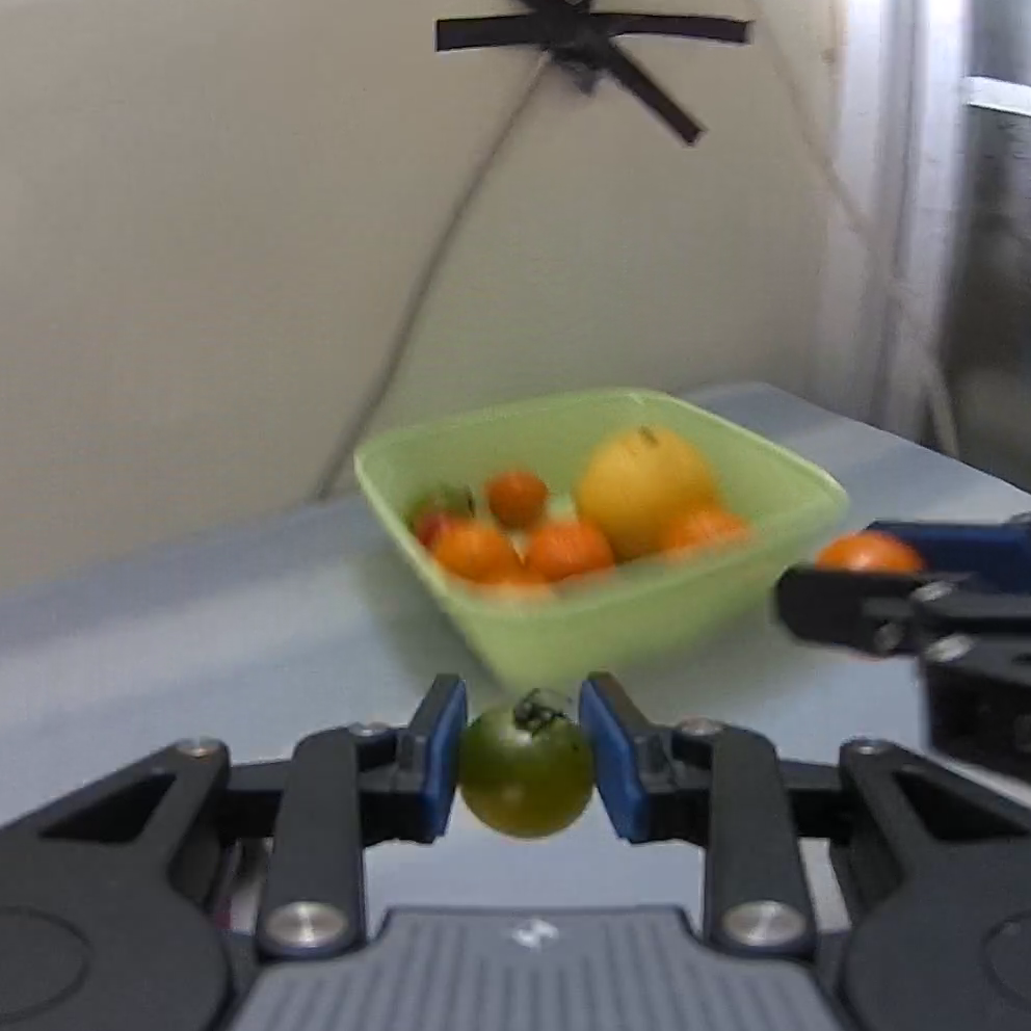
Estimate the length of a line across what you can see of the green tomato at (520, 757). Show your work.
Physical size: about 2.6 cm
Edges: (500, 706), (551, 835)
Size in the image = sqrt((551 - 500)^2 + (835 - 706)^2) = 139 px
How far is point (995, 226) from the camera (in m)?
0.493
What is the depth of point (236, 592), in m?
0.349
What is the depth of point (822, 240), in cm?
57.3
